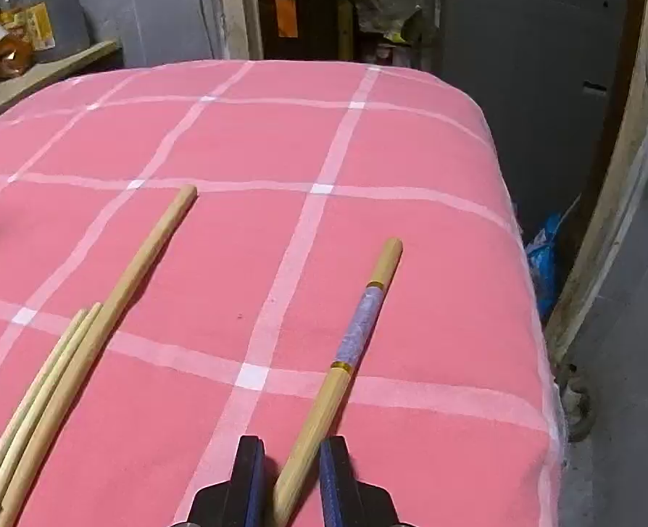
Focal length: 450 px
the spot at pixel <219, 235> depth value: 19.7 cm.
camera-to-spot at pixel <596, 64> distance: 87.3 cm.
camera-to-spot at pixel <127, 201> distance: 22.4 cm.
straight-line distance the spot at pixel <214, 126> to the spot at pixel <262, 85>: 7.5 cm.
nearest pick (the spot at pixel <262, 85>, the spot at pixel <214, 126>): The spot at pixel <214, 126>.
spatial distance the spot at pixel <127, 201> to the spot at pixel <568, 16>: 107.3 cm.
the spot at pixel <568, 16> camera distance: 82.2 cm.
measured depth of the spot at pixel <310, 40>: 136.8 cm.
